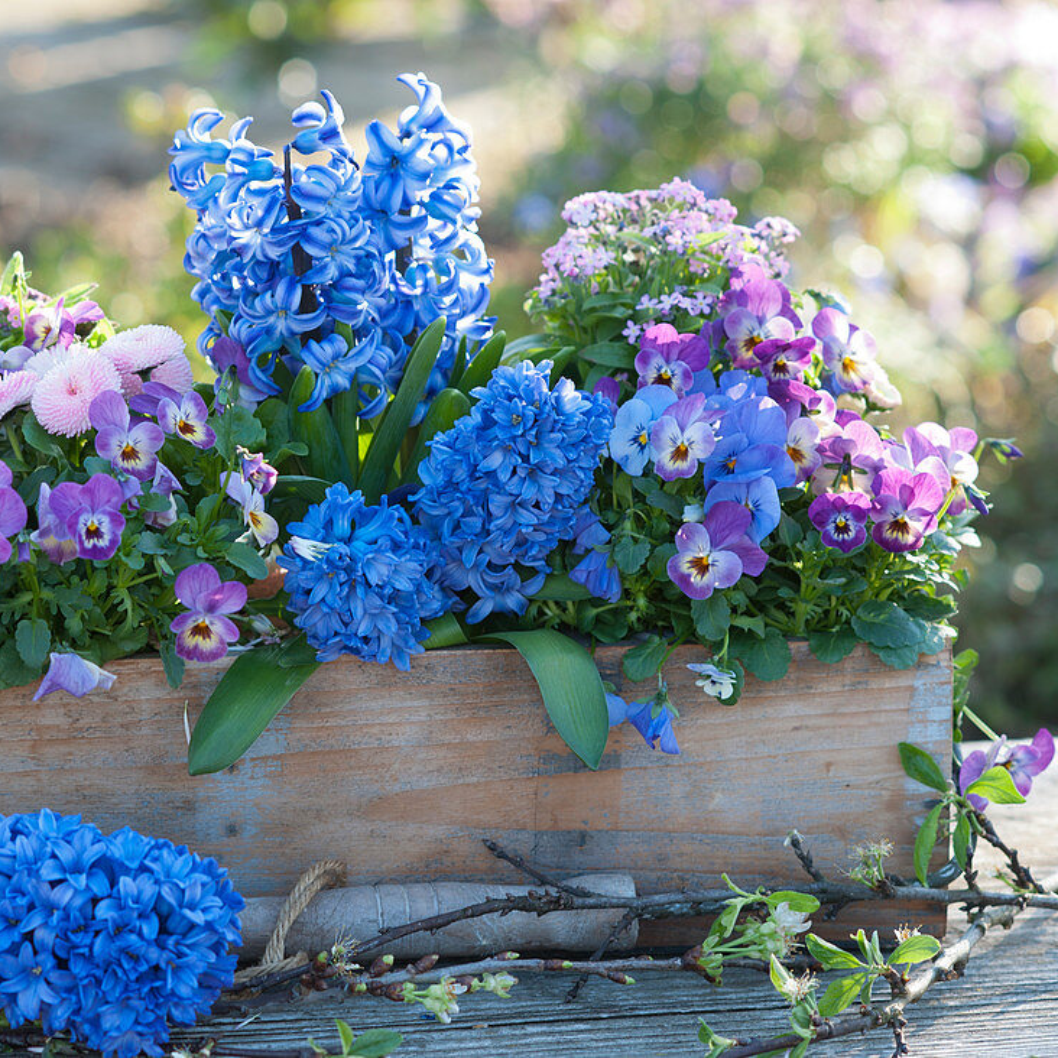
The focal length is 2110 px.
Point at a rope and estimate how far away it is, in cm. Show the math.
Position in the image: (292, 915)
Edges: (242, 980), (331, 859)
Apparent span = √((331 − 242)² + (980 − 859)²) = 150 px
True span ≈ 5.6 cm
Depth = focal length × true span ÷ apparent span = 2110 × 5.6 ÷ 150 = 78.8 cm
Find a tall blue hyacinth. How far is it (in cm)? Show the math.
Position in the image: (336, 246)
Edges: (197, 230), (492, 265)
Apparent span = √((492 − 197)² + (265 − 230)²) = 297 px
True span ≈ 11.5 cm
Depth = focal length × true span ÷ apparent span = 2110 × 11.5 ÷ 297 = 81.7 cm
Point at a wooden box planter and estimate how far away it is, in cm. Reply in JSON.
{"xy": [440, 771], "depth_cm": 81.2}
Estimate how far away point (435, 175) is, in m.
0.821
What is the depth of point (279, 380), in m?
0.837
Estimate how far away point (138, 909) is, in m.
0.708
